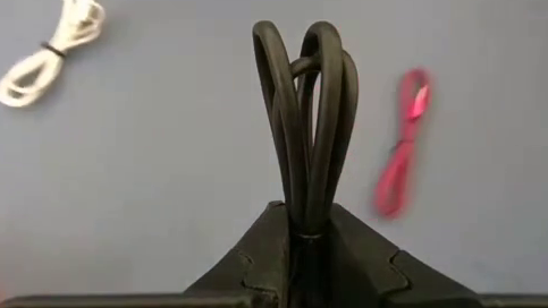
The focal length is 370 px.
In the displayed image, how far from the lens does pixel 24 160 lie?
300 mm

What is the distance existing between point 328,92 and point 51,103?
32.3 cm

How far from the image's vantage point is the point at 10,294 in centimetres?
27.6

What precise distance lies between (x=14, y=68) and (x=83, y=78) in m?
0.06

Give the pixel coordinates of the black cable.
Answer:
(308, 117)

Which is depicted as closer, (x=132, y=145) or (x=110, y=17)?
(x=132, y=145)

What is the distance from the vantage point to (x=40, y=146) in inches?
11.96

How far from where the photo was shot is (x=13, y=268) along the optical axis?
0.916 ft

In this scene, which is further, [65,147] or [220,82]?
[220,82]

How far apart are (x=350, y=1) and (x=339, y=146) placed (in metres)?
0.39

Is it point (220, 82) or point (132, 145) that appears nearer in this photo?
point (132, 145)

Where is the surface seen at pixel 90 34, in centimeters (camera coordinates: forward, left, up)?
(36.1, 18.2, 11.8)

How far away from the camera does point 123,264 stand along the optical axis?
28.9cm

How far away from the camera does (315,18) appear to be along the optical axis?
41.4 centimetres

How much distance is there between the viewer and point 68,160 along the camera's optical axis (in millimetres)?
304

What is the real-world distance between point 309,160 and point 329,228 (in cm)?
1.8

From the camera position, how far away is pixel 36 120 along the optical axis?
322 mm

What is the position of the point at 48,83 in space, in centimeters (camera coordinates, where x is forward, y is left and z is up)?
(33.6, 20.8, 6.5)
